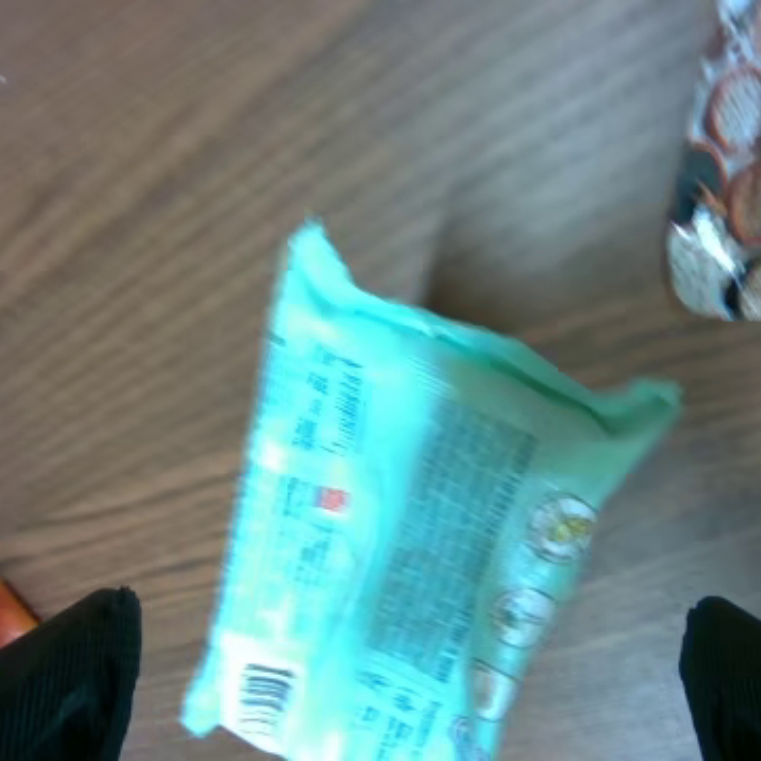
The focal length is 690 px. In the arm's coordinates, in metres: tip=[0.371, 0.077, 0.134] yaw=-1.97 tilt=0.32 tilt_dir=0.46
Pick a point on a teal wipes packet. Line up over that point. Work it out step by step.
Teal wipes packet: at (438, 461)
Spot straight below the gripper: (466, 515)
Gap right in the picture ≈ -0.006 m
Gap up in the picture ≈ 0.011 m
Picture right, in the arm's axes = (cos(yaw), sin(yaw)) = (cos(-1.97), sin(-1.97)) = (-0.389, -0.921)
Picture up, in the arm's axes = (-sin(yaw), cos(yaw)) = (0.921, -0.389)
Move = gap right × picture right + gap up × picture up = -0.006 × (-0.389, -0.921) + 0.011 × (0.921, -0.389) = (0.012, 0.001) m
Goal = tip + move = (0.371, 0.077) + (0.012, 0.001) = (0.383, 0.078) m
Distance to move = √(0.012² + 0.001²) = 0.012 m
Already lined up (within 0.02 m)? 0.012 < 0.02, so yes
